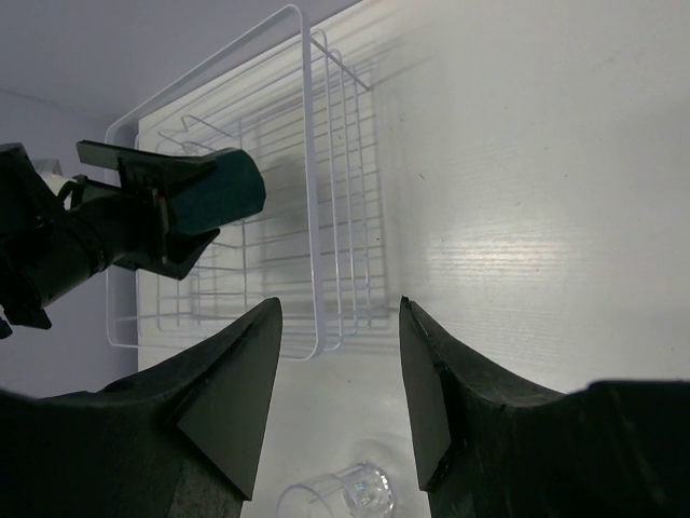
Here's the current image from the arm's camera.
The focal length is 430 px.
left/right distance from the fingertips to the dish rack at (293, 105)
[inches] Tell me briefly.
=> Something like 2.9 inches left.
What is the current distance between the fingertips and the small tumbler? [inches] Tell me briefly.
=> Around 14.9 inches to the small tumbler.
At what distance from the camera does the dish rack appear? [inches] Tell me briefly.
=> Around 20.8 inches.
